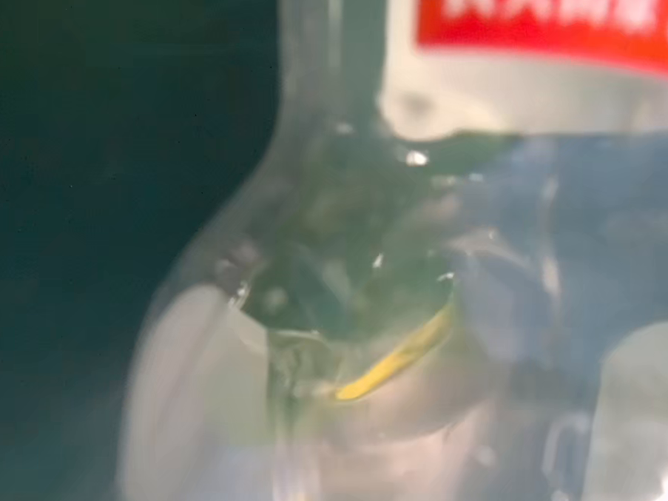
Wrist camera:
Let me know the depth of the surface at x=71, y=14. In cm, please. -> 13.7 centimetres from the camera.
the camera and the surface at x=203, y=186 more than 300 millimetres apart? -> nope
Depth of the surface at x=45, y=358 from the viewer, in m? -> About 0.144 metres from the camera.
